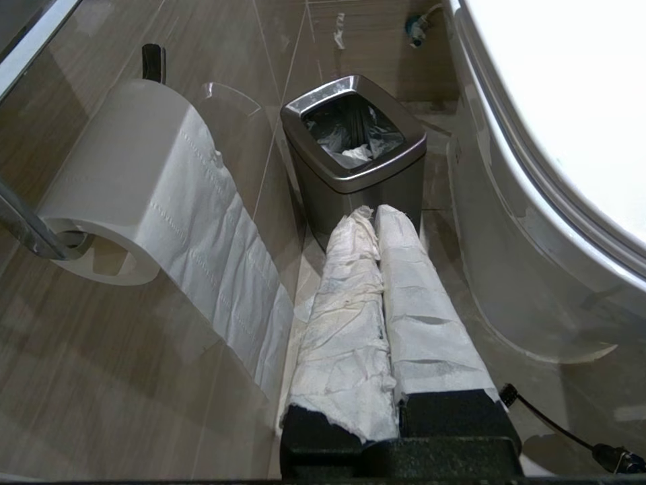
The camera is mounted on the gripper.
[request] Of the spot at pixel column 531, row 234 and the spot at pixel column 363, row 141, which one is farther from the camera?
[reply] the spot at pixel column 363, row 141
[request] Of the two, the spot at pixel column 420, row 141 and the spot at pixel column 234, row 444, which is closest to the camera?
[reply] the spot at pixel column 234, row 444
[request] From the camera's viewpoint, is the spot at pixel column 175, row 209 closer in than the spot at pixel column 634, row 370? Yes or no?
[reply] yes
[request] Find the depth of the spot at pixel column 157, row 306.
[reply] 397 mm
[request] Distance, the spot at pixel column 157, row 306 to the spot at pixel column 420, row 141?
[reply] 462 mm
